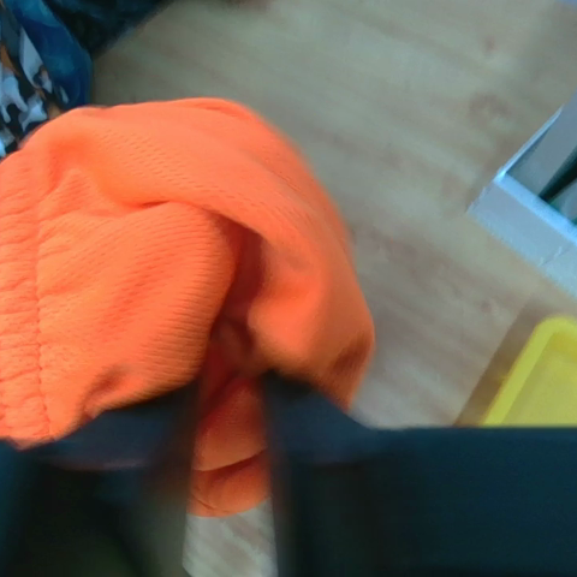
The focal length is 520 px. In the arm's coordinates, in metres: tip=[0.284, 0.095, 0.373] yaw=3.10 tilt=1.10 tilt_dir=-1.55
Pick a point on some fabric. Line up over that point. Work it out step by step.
Fabric: at (84, 265)
Spot straight below the gripper: (227, 345)
Offset right in the picture: about -0.021 m
Offset up in the picture: about 0.011 m
Picture right, in the arm's axes = (cos(yaw), sin(yaw)) = (cos(3.10), sin(3.10)) = (-0.999, 0.042)
Picture up, in the arm's axes = (-sin(yaw), cos(yaw)) = (-0.042, -0.999)
Move = offset right * picture right + offset up * picture up = -0.021 * (-0.999, 0.042) + 0.011 * (-0.042, -0.999) = (0.021, -0.012) m
Goal = tip + move = (0.284, 0.095) + (0.021, -0.012) = (0.305, 0.083) m
Distance to move = sqrt(0.021^2 + (-0.012)^2) = 0.024 m
Lined up already (within 0.02 m)? 0.024 >= 0.02, so no
